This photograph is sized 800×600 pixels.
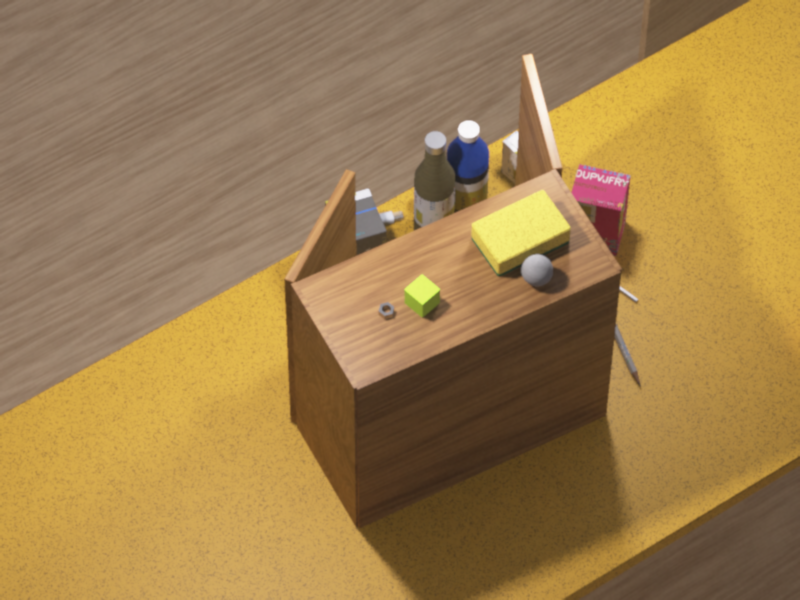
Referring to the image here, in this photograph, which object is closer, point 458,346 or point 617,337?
point 458,346

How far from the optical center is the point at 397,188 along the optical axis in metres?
6.168

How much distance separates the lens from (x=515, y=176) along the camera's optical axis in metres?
5.306

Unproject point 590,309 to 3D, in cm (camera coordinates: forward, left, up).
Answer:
(482.6, -26.1, -1.3)

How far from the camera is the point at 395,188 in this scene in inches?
242.83

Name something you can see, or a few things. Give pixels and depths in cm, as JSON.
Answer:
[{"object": "sponge", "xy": [520, 232], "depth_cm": 477.4}, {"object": "bottle", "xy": [433, 183], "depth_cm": 513.7}]

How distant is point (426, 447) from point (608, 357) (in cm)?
29.0

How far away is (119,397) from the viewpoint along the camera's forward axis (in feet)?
16.799

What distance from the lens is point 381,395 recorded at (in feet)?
15.511

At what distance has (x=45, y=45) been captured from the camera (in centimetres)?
633.1

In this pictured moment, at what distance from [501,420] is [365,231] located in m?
0.376

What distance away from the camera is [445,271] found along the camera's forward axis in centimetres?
478.3

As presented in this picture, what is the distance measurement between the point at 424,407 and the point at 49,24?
5.900ft

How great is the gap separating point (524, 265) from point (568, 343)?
17.6cm

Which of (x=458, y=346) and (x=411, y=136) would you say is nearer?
(x=458, y=346)

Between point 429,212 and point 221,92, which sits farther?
point 221,92

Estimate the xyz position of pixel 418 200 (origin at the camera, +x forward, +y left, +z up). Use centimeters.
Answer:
(518.4, -2.7, 14.6)

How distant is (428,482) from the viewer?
4998 mm
